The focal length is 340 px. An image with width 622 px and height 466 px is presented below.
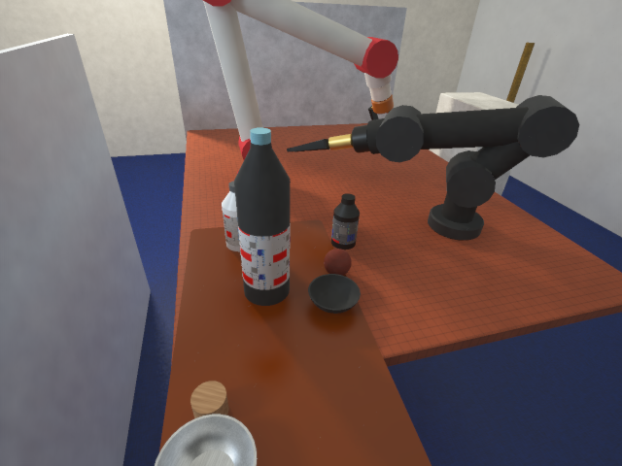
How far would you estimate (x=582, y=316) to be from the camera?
657 millimetres

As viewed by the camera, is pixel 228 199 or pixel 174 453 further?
pixel 228 199

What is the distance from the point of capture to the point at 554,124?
663mm

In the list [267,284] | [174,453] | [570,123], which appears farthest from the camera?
[570,123]

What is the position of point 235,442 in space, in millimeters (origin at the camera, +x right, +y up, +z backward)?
(-92, -257, -418)

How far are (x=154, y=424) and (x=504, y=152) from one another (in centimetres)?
147.4

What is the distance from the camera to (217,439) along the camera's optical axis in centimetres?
42.3

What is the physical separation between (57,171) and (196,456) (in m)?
0.912

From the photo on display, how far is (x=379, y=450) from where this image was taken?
0.430 meters

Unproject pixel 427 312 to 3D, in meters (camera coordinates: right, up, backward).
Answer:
(0.217, -0.148, -0.636)

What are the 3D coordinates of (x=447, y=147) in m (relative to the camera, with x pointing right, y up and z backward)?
(0.303, 0.191, -0.755)

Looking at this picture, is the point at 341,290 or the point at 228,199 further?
the point at 228,199

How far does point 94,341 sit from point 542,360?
1.880 meters

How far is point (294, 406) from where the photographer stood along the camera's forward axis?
1.555 ft

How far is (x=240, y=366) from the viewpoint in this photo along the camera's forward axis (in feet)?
1.714

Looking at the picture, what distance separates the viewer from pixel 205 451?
417 millimetres

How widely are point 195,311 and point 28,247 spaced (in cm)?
47.7

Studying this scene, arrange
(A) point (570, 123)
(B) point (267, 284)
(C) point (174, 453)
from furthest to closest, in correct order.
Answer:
(A) point (570, 123), (B) point (267, 284), (C) point (174, 453)

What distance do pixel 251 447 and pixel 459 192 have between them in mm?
663

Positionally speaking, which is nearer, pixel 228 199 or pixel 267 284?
pixel 267 284

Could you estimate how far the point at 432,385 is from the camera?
1.484m

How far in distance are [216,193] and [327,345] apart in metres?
0.608

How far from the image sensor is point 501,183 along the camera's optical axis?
1672 mm
